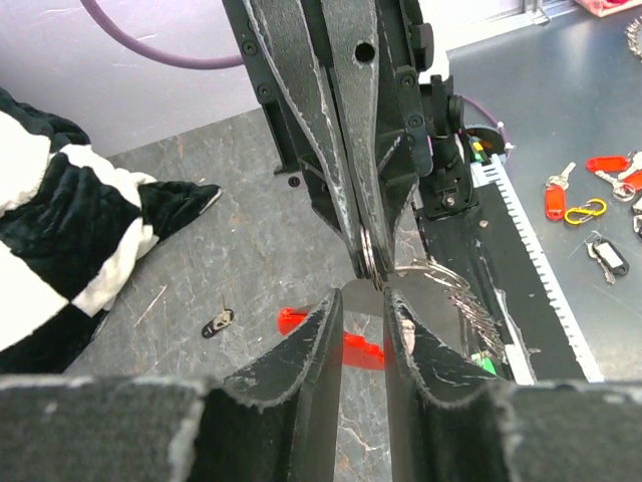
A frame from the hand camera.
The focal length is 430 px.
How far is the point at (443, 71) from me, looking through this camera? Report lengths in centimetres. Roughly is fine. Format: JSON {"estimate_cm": 47}
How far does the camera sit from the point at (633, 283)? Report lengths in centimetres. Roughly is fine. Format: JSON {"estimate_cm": 43}
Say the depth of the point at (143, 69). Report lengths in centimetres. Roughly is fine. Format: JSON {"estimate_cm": 79}
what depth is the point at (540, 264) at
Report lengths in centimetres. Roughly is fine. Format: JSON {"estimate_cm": 47}
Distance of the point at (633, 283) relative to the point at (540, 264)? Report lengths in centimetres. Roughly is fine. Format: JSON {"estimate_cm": 10}
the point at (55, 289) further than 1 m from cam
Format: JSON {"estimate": false}
